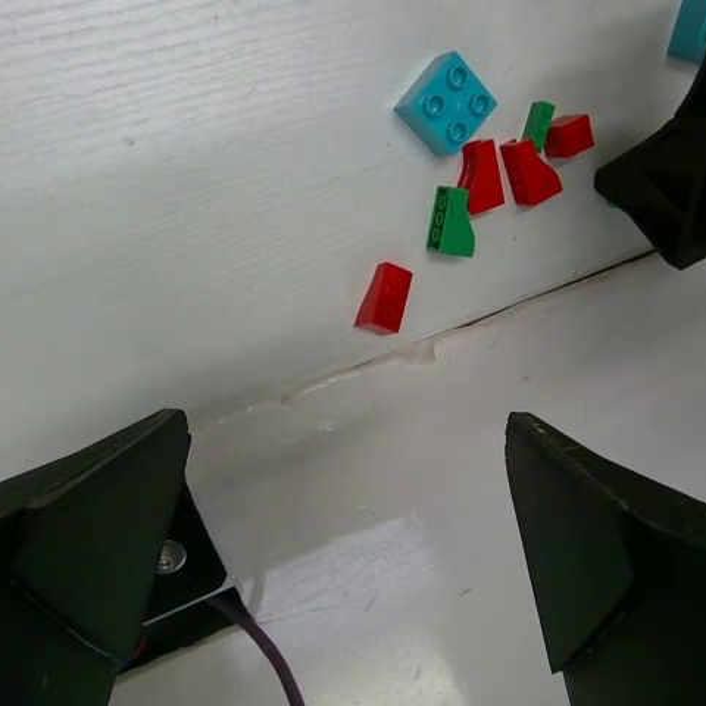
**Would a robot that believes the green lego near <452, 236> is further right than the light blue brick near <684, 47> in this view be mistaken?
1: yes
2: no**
1

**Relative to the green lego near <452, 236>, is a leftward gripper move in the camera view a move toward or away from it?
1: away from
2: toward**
1

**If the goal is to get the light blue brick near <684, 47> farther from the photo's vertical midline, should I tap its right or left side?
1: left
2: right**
1

